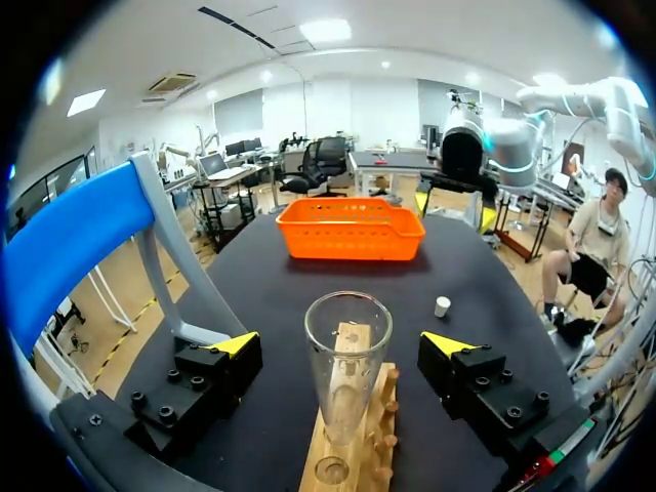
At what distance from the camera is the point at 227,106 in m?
4.211

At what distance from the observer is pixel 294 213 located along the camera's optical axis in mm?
503

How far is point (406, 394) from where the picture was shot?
0.205 meters

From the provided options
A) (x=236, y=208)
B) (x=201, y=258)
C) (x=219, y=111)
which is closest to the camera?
(x=201, y=258)

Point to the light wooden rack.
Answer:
[358, 441]

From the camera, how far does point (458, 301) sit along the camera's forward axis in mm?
324

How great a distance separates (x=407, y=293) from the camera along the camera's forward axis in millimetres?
353

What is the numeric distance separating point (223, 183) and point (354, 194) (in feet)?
6.955

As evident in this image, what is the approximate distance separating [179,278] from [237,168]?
4.136ft

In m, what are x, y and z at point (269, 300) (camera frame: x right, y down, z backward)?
(-0.117, 0.076, -0.351)

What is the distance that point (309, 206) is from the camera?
0.530 metres

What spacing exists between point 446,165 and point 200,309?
0.498 m

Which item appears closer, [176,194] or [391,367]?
[391,367]

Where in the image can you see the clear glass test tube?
[350, 359]

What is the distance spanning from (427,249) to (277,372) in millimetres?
399

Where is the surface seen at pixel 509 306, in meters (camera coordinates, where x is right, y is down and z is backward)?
(0.311, 0.092, -0.297)

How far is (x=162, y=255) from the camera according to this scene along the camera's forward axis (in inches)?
81.00

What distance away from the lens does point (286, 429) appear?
0.173 metres

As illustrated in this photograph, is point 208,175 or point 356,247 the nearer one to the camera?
point 356,247
